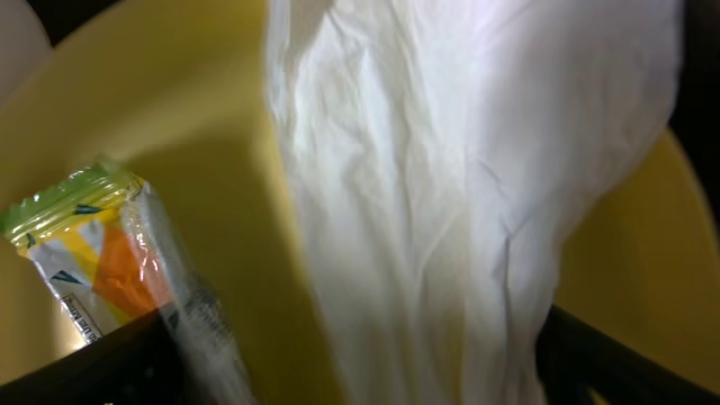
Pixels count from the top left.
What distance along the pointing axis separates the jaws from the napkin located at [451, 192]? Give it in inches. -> 0.8
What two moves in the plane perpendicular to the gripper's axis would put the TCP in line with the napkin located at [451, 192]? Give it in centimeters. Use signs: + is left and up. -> (-2.6, 3.1)
